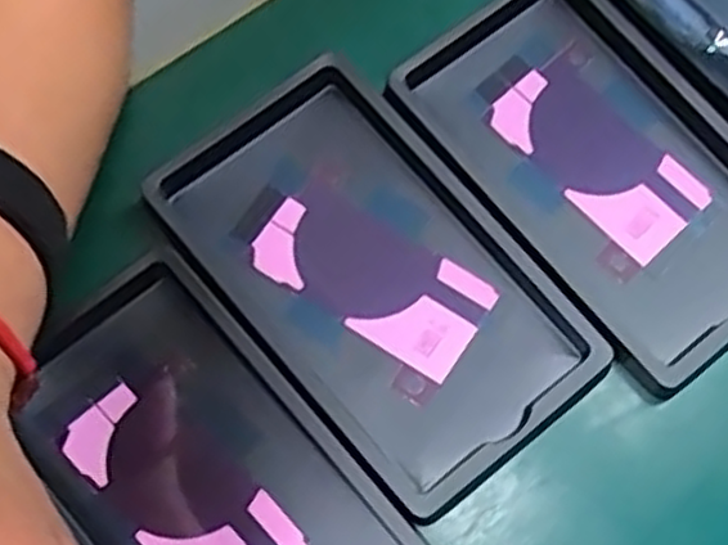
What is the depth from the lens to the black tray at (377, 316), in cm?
32.1
